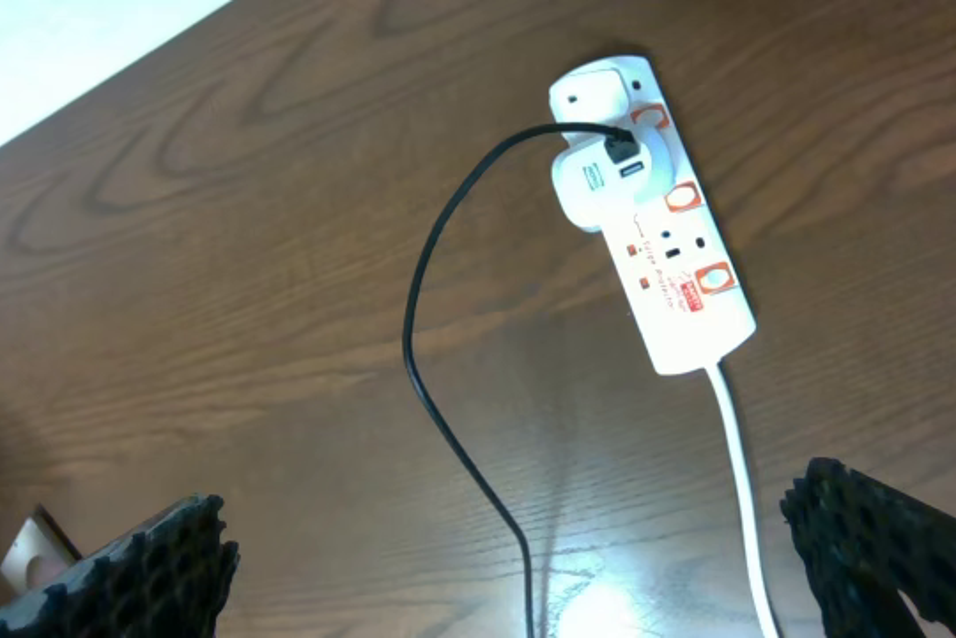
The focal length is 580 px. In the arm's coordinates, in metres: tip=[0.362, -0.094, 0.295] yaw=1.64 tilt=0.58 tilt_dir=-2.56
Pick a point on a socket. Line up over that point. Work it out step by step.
Socket: pixel (678, 266)
Going straight down, the gripper lands at: (627, 400)
Offset right in the image ≈ 0.034 m
Offset up in the image ≈ 0.085 m
Image right, in the arm's axes = (cos(yaw), sin(yaw)) = (cos(1.64), sin(1.64)) = (-0.069, 0.998)
Image up, in the arm's axes = (-sin(yaw), cos(yaw)) = (-0.998, -0.069)
Move = offset right × image right + offset up × image up = 0.034 × (-0.069, 0.998) + 0.085 × (-0.998, -0.069) = (-0.087, 0.028) m
Target = tip + move = (0.362, -0.094) + (-0.087, 0.028) = (0.275, -0.066) m
Length of the move = √((-0.087)² + 0.028²) = 0.091 m
Lined up already (within 0.02 m)? 0.091 ≥ 0.02, so no
